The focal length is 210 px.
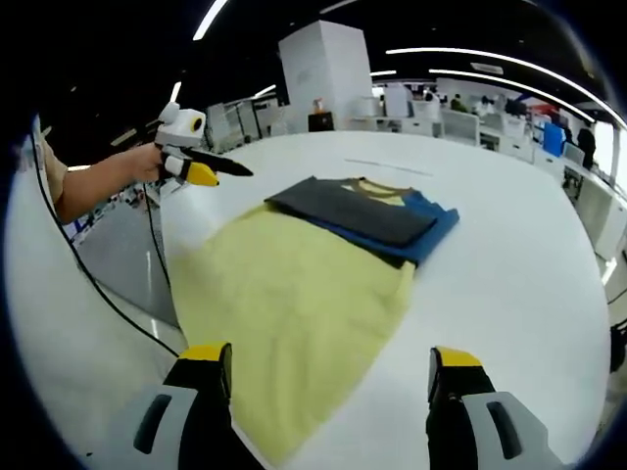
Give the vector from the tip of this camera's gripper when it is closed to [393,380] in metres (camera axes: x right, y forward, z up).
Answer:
(0.043, 0.004, -0.047)

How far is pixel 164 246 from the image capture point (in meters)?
0.388

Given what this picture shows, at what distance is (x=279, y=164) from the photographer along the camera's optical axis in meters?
0.707

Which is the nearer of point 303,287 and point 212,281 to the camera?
point 303,287

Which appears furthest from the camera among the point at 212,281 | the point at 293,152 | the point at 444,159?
the point at 293,152

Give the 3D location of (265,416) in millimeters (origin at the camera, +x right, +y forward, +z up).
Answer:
(-45, 119, -131)

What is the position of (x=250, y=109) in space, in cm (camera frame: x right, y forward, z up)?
(-197.6, 442.6, 380.3)

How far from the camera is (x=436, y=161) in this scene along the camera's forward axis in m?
0.508

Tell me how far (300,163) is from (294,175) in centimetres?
13.7

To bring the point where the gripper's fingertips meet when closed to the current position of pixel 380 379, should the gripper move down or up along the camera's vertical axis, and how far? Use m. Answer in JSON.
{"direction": "down", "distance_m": 0.046}

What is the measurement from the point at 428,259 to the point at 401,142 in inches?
28.24

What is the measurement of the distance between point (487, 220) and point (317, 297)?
0.294 meters

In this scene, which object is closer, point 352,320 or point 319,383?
point 319,383

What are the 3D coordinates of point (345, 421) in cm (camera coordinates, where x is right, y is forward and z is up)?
(1.6, 11.2, -12.5)

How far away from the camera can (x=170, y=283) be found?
0.272m

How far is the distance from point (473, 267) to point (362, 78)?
354.5 centimetres

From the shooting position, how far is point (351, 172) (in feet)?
1.629

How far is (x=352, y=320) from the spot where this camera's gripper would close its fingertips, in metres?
0.057

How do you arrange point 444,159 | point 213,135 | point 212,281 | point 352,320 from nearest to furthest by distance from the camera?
1. point 352,320
2. point 212,281
3. point 444,159
4. point 213,135

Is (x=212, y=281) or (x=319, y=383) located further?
(x=212, y=281)

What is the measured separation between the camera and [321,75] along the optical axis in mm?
2212

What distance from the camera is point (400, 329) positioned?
0.166 metres

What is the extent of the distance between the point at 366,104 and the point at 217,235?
105.83 inches

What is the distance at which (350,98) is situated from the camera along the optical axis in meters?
2.454

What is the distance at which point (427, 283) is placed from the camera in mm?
199

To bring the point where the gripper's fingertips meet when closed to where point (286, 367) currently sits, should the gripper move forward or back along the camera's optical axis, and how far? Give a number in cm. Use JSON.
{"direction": "forward", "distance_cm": 2.7}

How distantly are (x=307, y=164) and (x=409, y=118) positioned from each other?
6.671 ft
